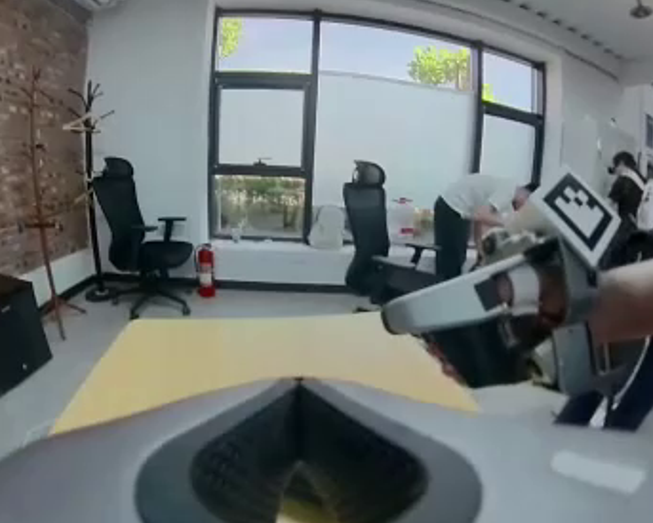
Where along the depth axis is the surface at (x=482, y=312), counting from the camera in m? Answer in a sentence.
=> The camera depth at the surface at (x=482, y=312) is 0.17 m.
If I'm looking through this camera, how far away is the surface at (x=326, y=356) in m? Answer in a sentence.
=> The surface at (x=326, y=356) sits 0.53 m from the camera.
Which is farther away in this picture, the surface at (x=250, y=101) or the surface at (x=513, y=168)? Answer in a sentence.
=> Of the surface at (x=250, y=101) and the surface at (x=513, y=168), the one with the larger depth is the surface at (x=513, y=168).
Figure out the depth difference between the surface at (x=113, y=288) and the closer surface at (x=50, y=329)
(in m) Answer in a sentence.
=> With the surface at (x=50, y=329) set to zero depth, the surface at (x=113, y=288) sits at 0.69 m.
